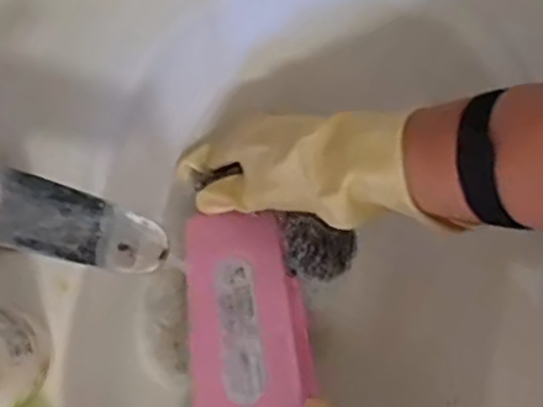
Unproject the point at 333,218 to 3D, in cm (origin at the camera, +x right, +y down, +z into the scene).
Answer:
(4.0, 0.8, 48.4)

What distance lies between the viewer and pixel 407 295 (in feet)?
1.827

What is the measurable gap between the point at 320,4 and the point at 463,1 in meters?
0.106

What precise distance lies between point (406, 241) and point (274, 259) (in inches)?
4.06

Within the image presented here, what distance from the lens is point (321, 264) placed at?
1.767 feet

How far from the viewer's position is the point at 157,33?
558mm

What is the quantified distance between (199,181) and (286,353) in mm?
160

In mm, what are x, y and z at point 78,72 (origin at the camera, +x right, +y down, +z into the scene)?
(-149, -101, 529)

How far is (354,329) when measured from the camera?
0.578 m

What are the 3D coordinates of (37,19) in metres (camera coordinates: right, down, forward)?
(-0.176, -0.139, 0.513)

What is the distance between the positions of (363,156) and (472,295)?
0.146 m

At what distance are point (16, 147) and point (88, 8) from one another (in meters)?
0.120

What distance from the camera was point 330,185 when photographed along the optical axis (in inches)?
18.09

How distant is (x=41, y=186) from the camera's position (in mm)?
384

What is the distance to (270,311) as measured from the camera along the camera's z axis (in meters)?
0.522

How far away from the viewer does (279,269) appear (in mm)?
544

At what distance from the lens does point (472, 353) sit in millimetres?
518

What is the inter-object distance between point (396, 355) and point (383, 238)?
0.088 meters
